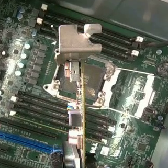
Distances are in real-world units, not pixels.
If I drew a straight line from the spot at (112, 30) to the spot at (20, 112), how long would it be? A rough figure will do. Reply in plain English.
Answer:
Going straight from the spot at (112, 30) to the spot at (20, 112) covers 18 cm.
Estimate how far the motherboard at (20, 113) lies from the spot at (141, 45) in the physical scene. A rough figure will do. Reply in plain English.
Answer:
A straight line from the spot at (141, 45) to the motherboard at (20, 113) would be 20 cm long.
The spot at (11, 96) is how far from the camera? A rough figure will do. Reply in plain English.
Answer:
The distance between the lens and the spot at (11, 96) is 30 cm.
Camera-to-motherboard at (20, 113) range? A rough figure will do. Reply in plain English.
Answer:
Relative to the camera, the motherboard at (20, 113) sits at a depth of 29 cm.
What depth does the camera see the spot at (112, 30) at? A rough figure will do. Reply in plain English.
Answer:
The spot at (112, 30) sits 32 cm from the camera.
Let me know the depth of the spot at (14, 126). A rough figure will do. Reply in plain English.
Answer:
The camera is separated from the spot at (14, 126) by 29 cm.
Distance of the spot at (20, 112) from the lens? A rough figure will do. Reply in plain English.
Answer:
The depth of the spot at (20, 112) is 29 cm.
Is the spot at (133, 18) nearer than 13 cm to the camera or not?
Answer:
Nope.
